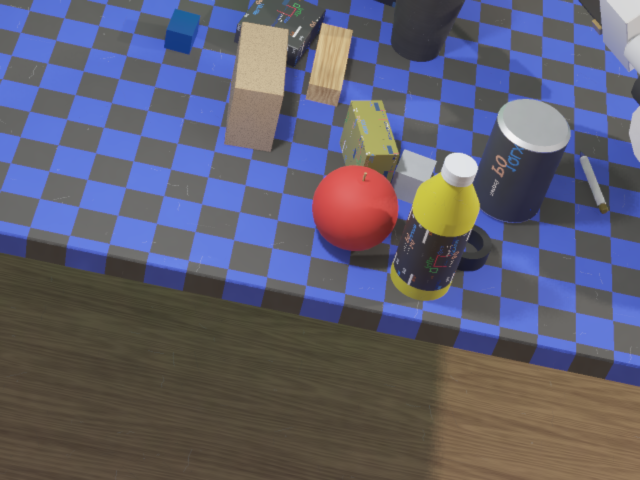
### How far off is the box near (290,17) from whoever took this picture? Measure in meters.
1.63 metres

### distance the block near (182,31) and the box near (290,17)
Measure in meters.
0.13 metres

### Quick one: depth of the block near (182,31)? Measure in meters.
1.58 metres

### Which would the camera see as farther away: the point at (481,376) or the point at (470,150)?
The point at (481,376)

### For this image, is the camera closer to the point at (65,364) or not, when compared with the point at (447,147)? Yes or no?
No

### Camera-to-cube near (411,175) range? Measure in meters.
1.49 metres

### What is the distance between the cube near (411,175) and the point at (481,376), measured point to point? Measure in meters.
0.86 metres

